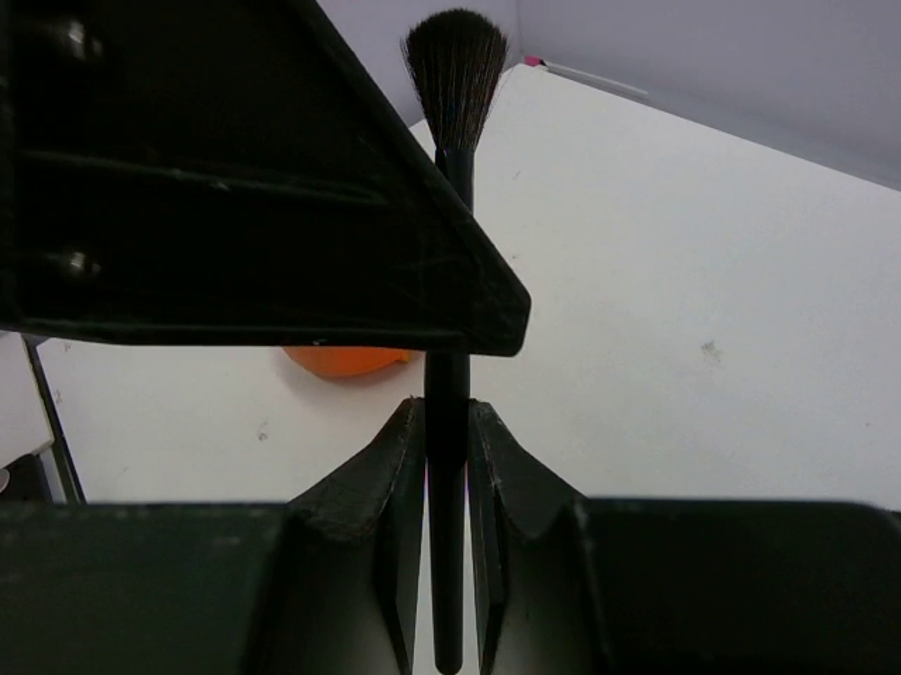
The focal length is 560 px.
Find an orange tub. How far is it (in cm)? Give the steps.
Position in the image: (349, 360)
Edges: (296, 364), (408, 364)
Apparent size = 408 − 296 = 112 px
True size ≈ 9.1 cm
Distance from the camera = focal length × true size / apparent size = 560 × 9.1 / 112 = 45.5 cm
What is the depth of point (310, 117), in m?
0.09
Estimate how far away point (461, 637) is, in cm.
15.4
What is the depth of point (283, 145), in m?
0.09
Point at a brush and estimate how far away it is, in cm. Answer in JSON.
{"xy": [454, 63], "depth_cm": 12.4}
